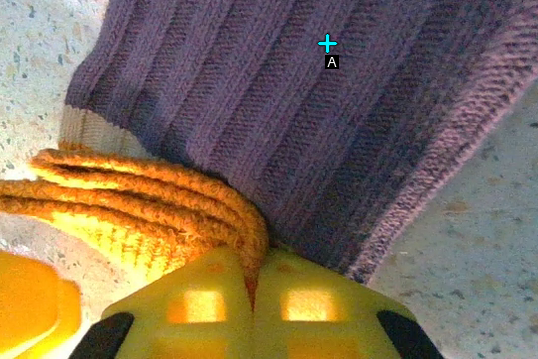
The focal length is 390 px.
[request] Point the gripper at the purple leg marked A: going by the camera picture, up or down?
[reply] up
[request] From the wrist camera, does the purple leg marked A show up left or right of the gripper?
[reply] right
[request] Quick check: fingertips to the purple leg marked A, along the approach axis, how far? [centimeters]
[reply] 1.2cm
